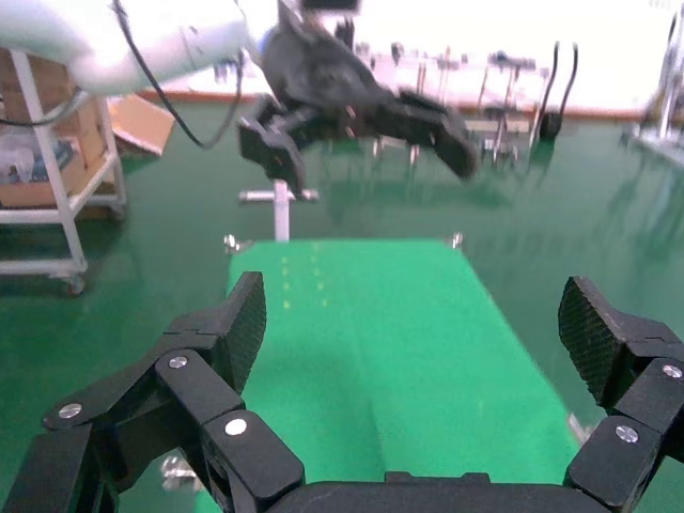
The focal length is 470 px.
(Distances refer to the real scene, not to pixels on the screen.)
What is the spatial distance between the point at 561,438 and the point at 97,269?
206.9 centimetres

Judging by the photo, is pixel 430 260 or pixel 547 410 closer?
pixel 547 410

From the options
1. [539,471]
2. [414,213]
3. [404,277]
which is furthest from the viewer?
[414,213]

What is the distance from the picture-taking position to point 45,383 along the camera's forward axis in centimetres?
161.2

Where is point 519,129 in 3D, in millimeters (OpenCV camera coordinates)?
(1703, -1213, 4319)

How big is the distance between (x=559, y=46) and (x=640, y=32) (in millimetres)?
817

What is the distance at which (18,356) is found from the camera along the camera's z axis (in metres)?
1.718

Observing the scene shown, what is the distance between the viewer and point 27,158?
1.736 meters

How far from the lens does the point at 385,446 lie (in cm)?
70.6

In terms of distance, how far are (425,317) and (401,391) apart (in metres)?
0.211

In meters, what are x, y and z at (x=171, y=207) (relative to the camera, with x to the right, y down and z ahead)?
(-0.951, -0.274, 2.727)

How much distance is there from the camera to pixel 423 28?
13.581 ft

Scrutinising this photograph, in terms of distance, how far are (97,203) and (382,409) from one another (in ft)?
7.760

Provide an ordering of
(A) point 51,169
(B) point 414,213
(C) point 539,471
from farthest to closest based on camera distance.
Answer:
1. (B) point 414,213
2. (A) point 51,169
3. (C) point 539,471

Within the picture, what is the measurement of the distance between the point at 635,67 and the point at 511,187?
2361 mm

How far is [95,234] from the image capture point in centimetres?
246.1

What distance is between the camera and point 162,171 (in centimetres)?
321.8

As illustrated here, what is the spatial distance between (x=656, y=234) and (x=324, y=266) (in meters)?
2.570

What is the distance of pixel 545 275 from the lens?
2379mm

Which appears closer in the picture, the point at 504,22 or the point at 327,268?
the point at 327,268

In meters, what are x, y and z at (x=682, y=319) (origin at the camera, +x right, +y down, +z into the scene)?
(1.617, 0.297, 2.054)

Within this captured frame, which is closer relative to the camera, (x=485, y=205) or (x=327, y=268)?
(x=327, y=268)

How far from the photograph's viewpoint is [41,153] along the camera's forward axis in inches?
69.73
